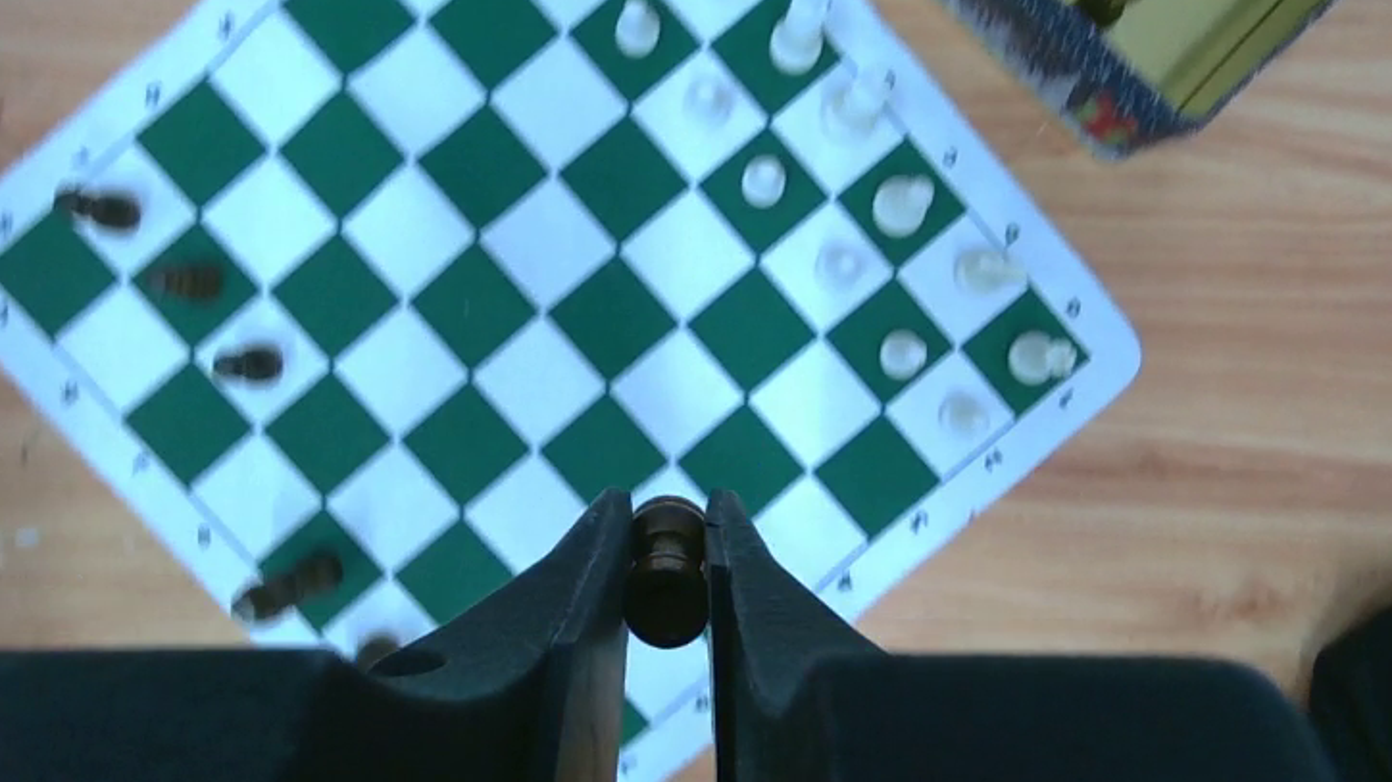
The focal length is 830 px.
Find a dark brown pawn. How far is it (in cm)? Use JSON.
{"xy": [312, 577], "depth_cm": 30.4}
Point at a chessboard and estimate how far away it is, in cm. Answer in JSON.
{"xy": [516, 227], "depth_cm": 31.1}
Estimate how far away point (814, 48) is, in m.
0.31
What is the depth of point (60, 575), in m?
0.32
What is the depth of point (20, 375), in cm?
31.0
